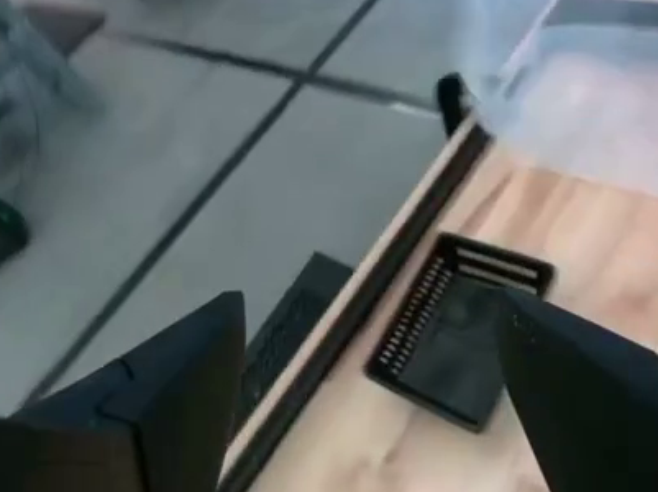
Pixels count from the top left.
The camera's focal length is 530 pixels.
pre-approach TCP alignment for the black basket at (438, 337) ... Right by 4.1 inches, down by 8.7 inches
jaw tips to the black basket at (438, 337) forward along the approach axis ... 13.4 inches
